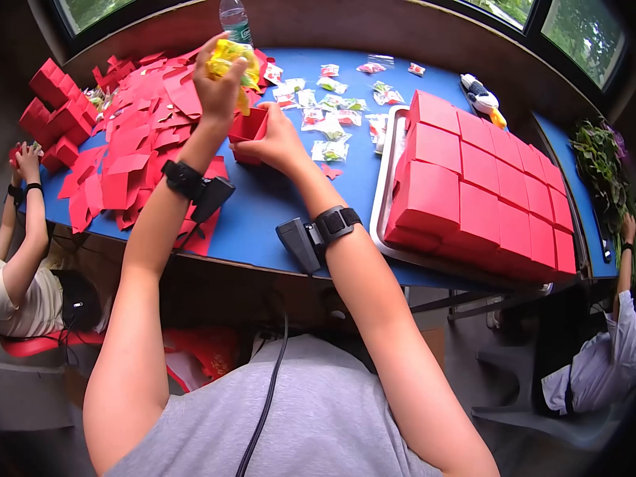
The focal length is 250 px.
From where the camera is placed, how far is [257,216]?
1.167 feet

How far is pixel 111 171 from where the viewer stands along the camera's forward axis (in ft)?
1.068

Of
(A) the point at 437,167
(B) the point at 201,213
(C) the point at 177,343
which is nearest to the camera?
(A) the point at 437,167

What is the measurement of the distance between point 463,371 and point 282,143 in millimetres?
1387

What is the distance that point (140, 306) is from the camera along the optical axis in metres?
0.204

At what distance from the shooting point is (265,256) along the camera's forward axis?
332 mm

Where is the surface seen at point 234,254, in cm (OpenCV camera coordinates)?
(-11.7, 2.4, 33.2)

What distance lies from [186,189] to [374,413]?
329mm

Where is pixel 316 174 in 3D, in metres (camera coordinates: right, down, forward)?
(-0.001, -0.083, 0.311)

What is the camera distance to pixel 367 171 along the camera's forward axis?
38.0cm

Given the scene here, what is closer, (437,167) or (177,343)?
(437,167)

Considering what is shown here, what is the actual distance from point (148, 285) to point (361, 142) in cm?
38.7

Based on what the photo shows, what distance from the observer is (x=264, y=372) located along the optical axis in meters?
0.240

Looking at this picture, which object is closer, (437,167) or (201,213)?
(437,167)

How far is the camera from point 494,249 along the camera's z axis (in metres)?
0.247

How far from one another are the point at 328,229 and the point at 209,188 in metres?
0.164

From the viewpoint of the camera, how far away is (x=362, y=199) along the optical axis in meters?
0.364

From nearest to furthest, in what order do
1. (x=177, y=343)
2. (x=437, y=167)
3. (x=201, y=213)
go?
(x=437, y=167), (x=201, y=213), (x=177, y=343)

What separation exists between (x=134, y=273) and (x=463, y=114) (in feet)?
1.710

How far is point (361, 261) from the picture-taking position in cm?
27.5

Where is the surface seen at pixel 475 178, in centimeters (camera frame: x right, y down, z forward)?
(20.7, -7.4, 26.5)

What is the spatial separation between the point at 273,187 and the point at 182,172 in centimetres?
15.0
